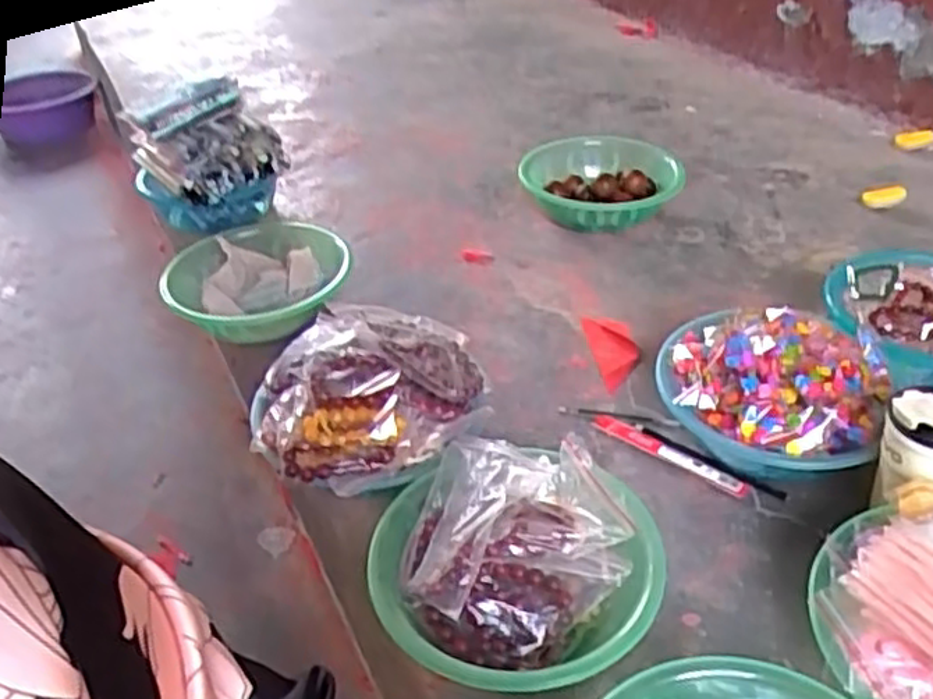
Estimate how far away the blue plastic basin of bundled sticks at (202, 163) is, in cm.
137.3
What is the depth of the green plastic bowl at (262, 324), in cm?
118.9
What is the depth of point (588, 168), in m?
1.28
